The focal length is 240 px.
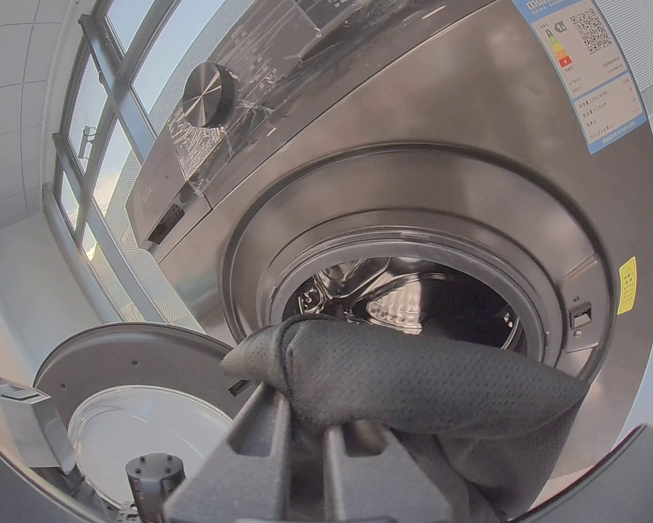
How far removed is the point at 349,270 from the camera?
59.2 centimetres

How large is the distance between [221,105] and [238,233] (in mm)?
132

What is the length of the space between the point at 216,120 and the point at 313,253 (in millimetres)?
148

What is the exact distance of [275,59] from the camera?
5.50 inches

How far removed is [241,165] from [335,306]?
0.484 metres

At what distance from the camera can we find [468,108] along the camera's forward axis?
12.5cm

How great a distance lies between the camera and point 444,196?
168 millimetres

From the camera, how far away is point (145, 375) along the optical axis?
0.264 metres

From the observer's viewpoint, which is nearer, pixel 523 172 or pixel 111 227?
pixel 523 172

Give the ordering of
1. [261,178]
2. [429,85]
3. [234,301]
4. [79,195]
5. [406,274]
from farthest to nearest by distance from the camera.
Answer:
[79,195], [406,274], [234,301], [261,178], [429,85]

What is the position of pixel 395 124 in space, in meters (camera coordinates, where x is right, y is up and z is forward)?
(0.048, 0.090, 0.147)

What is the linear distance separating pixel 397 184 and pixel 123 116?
1755 millimetres

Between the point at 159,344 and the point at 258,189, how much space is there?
248 mm

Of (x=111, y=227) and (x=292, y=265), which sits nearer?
(x=292, y=265)

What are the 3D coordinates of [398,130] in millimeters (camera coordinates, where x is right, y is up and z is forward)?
(51, 87, 148)

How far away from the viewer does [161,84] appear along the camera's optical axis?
1018 mm

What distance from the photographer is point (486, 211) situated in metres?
0.161

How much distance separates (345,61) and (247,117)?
3.48 inches

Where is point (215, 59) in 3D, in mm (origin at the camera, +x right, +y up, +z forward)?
(-96, 179, 158)

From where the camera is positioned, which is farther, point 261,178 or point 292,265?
point 292,265

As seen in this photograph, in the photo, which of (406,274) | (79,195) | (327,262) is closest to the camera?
(327,262)

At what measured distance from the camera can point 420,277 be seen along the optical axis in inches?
20.49

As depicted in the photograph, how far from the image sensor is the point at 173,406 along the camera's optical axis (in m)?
0.269
